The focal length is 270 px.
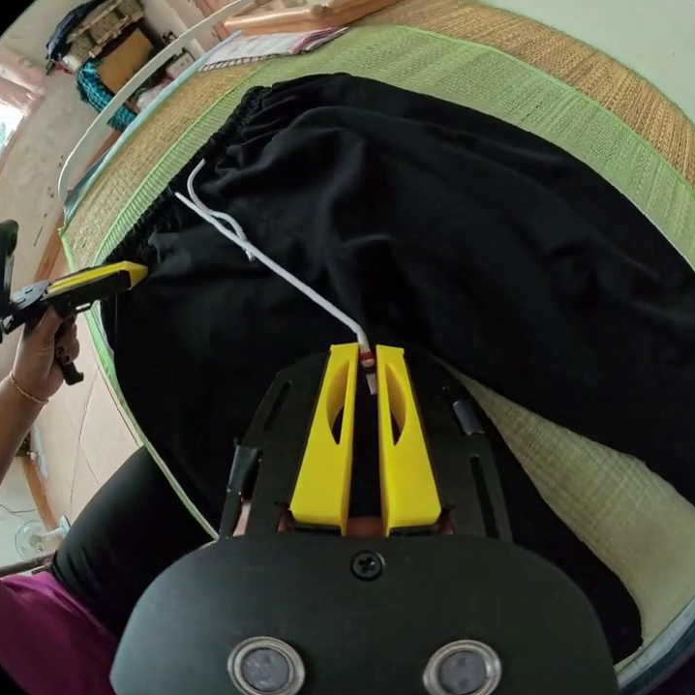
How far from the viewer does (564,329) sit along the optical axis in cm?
17.9

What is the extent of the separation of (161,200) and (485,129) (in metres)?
0.377

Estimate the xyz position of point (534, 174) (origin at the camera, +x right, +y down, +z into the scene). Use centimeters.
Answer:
(17.5, -16.8, 19.1)

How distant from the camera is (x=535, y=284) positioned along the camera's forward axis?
0.614ft

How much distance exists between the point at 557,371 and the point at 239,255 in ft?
0.982

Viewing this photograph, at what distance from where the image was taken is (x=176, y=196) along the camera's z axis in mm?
266

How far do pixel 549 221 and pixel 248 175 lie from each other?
0.983 feet

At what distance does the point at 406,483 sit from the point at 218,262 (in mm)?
260

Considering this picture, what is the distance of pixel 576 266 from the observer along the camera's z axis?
176 millimetres

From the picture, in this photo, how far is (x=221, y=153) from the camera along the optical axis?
0.274 meters

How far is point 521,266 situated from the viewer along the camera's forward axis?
191mm

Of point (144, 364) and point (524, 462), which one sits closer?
point (524, 462)

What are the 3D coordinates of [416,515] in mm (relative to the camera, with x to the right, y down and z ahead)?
(16, 40, 57)

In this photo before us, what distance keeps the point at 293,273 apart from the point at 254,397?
0.113 m

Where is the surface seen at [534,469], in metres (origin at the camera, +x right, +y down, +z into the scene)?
(0.158, 0.104, 0.183)

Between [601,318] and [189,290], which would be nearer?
[601,318]

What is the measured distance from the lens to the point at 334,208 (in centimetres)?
22.4

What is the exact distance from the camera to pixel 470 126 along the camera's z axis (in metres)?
0.210

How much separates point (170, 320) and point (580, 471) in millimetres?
428

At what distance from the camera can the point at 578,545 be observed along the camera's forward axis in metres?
0.153
